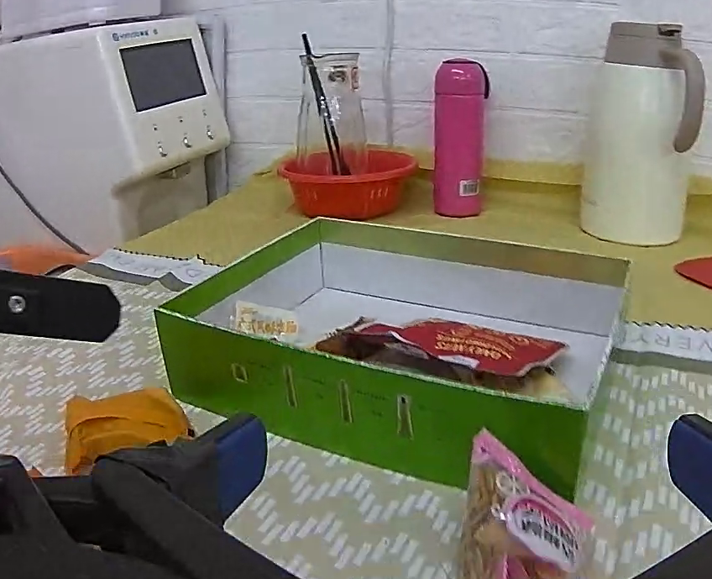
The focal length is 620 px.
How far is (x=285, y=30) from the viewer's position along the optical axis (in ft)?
2.981

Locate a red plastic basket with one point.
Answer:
(346, 183)

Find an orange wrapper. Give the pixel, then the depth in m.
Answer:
[119, 418], 0.366 m

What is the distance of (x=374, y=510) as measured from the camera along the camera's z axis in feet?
1.048

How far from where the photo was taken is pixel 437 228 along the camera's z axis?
0.754 metres

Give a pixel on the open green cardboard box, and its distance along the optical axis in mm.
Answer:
(384, 389), 324 mm

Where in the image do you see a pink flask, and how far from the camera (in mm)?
(459, 137), 762 mm

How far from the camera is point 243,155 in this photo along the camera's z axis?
3.356 ft

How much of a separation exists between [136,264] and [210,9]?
0.505 m

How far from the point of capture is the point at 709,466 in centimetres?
9.9

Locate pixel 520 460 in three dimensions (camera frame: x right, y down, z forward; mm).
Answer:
(80, 87, 299)

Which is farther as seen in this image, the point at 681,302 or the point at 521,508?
the point at 681,302

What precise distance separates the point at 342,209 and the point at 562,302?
37.4 centimetres

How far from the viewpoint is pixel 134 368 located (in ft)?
1.545

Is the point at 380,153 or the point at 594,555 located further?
the point at 380,153

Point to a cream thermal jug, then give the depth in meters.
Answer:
(637, 137), 0.634 meters

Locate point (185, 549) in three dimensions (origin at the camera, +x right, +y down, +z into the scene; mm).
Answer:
(-21, 31, 68)

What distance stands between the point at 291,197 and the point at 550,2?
44.9 cm

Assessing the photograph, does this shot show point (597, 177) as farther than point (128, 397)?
Yes

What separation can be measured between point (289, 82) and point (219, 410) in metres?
0.664

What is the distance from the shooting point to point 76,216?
0.912m

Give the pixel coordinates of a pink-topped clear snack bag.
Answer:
(524, 528)

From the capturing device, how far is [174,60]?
89.1cm
